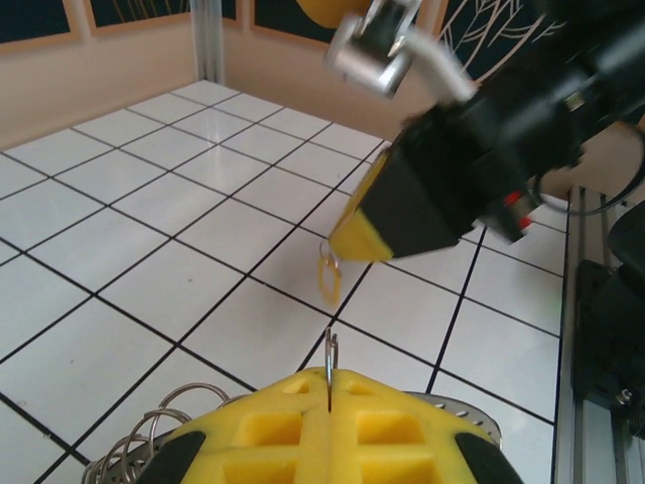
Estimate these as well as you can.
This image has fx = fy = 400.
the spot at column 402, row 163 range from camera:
7.8 inches.
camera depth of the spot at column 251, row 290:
15.3 inches.
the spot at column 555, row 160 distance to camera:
7.9 inches.
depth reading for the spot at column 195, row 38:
31.3 inches.
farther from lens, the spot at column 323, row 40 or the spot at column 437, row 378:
The spot at column 323, row 40.
